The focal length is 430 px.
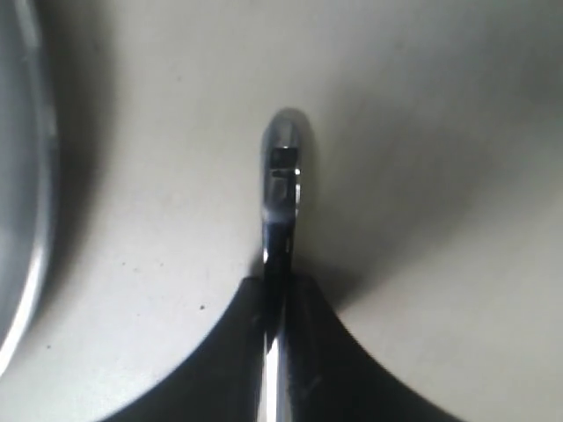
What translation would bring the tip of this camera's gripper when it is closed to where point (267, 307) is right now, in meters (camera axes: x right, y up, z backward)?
(-0.002, 0.007, 0.023)

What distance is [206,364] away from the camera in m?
0.075

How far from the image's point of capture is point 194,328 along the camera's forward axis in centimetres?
13.0

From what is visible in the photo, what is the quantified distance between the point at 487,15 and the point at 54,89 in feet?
0.355

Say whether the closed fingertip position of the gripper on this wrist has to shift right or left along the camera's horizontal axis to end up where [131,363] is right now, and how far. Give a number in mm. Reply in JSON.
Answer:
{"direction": "left", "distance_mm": 46}

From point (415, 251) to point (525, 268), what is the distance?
0.095 feet

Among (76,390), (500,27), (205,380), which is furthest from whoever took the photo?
(76,390)

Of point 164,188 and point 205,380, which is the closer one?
point 205,380

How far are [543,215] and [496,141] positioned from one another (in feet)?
0.077

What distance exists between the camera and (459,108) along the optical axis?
106 mm

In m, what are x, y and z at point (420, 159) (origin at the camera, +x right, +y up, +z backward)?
(0.036, 0.009, -0.110)

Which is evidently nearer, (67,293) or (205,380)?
(205,380)

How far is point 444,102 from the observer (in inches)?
4.19

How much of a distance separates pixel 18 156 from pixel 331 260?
8.9cm

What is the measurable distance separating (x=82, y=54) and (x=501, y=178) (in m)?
0.112

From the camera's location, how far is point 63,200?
123mm

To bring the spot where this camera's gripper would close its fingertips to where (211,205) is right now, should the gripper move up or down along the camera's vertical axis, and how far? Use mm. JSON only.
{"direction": "up", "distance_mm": 29}

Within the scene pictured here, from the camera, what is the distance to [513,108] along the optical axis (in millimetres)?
105

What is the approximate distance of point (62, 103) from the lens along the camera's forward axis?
0.382 ft

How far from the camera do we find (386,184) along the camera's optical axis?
0.112 m

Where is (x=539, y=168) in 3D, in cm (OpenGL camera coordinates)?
(6.4, 0.6, -10.8)

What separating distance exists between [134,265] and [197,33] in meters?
0.067

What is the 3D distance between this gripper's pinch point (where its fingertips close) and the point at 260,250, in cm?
1.7

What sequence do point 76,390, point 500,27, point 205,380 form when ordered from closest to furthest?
point 205,380
point 500,27
point 76,390

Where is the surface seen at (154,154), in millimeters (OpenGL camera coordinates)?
(-34, 11, -118)

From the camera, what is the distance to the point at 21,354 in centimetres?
14.0
